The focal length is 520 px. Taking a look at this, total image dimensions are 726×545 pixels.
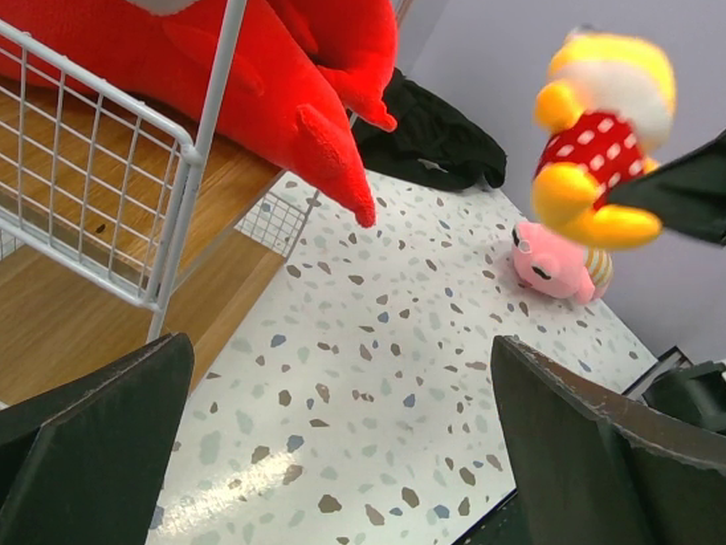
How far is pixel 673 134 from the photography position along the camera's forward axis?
0.75 meters

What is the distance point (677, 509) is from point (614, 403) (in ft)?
0.10

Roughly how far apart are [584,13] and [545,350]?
1.810 ft

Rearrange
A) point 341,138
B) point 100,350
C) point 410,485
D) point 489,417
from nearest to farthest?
point 341,138 < point 100,350 < point 410,485 < point 489,417

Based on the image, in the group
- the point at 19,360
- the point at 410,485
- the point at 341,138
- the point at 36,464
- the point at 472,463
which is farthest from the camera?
the point at 472,463

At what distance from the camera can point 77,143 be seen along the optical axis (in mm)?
206

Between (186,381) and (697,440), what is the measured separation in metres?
0.12

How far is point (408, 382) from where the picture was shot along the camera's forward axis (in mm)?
541

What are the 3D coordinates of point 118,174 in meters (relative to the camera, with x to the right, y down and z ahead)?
(-0.099, -0.040, 0.209)

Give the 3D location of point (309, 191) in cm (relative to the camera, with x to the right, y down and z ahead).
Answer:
(-7.1, -10.6, 67.8)

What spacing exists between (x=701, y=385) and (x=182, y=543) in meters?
0.49

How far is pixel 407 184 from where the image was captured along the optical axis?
79.8cm

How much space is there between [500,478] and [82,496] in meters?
0.49

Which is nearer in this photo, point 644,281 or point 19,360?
point 19,360

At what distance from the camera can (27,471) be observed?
7.7 cm

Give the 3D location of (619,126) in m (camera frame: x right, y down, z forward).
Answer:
(0.186, -0.106, 0.368)

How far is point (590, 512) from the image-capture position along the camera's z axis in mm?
85

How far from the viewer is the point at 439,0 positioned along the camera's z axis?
98.9cm

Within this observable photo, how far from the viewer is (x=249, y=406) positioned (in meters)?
0.45

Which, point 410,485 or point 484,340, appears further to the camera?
point 484,340

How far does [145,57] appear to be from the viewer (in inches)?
8.03

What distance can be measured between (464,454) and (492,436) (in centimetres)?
4.7

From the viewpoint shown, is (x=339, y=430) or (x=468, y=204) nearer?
(x=339, y=430)
